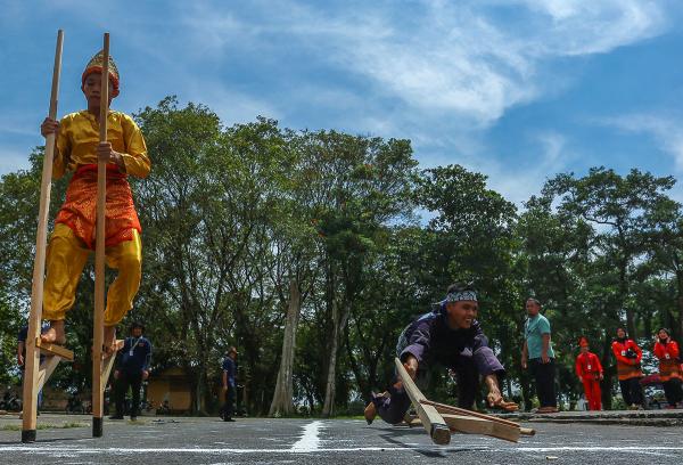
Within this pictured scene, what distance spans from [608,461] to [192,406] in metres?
34.2

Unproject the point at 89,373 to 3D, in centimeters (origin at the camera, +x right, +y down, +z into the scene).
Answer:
(-1389, 775, 3816)

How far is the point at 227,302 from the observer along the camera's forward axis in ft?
104

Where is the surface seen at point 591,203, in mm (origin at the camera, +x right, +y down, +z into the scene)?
(13227, -1537, 36656)

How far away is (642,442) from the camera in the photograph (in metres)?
4.73

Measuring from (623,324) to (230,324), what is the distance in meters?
19.1

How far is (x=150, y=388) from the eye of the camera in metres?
48.2

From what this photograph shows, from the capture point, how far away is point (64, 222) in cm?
510

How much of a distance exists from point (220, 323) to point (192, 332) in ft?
4.40

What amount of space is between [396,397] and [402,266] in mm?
27189

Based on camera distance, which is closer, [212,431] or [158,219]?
[212,431]

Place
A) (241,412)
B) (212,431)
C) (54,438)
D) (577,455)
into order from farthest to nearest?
(241,412)
(212,431)
(54,438)
(577,455)

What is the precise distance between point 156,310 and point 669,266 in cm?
2496

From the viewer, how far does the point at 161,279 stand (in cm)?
2931

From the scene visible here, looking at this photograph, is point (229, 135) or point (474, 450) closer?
point (474, 450)

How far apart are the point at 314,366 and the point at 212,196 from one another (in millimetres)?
18793

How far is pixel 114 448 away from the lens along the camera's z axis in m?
3.61

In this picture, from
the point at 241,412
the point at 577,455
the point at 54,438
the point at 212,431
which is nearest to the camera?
the point at 577,455

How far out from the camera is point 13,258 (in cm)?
3266

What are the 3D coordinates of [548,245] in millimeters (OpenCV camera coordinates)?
(10956, 694, 36719)

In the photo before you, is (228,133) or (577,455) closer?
(577,455)

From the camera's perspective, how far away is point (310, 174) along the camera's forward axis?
1282 inches

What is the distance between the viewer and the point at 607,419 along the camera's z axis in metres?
9.59
